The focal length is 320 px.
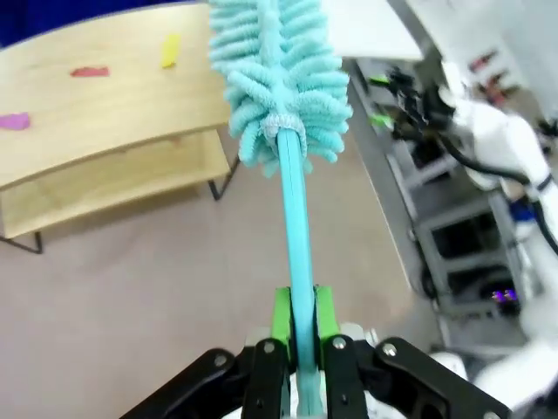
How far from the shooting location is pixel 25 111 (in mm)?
252

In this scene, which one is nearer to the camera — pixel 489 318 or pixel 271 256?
pixel 271 256

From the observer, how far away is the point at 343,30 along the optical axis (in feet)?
3.138

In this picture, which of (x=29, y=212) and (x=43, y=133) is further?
(x=29, y=212)

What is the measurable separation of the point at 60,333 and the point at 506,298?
197.3cm

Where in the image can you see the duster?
(281, 82)

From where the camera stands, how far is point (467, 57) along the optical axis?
4.395 feet

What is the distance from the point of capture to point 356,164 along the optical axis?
2.679 ft

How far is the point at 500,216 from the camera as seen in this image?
1.374m

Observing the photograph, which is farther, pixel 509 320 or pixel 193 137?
pixel 509 320

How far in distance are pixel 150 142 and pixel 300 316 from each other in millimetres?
256

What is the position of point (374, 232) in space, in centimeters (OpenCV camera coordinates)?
(23.5, 4.6, 78.7)

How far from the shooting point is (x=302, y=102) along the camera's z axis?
136mm

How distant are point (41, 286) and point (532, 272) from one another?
79.65 inches

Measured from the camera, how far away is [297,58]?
13.9 centimetres

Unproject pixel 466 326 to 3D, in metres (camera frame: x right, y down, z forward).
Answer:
(1.428, 0.873, 2.072)

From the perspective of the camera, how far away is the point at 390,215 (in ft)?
6.551
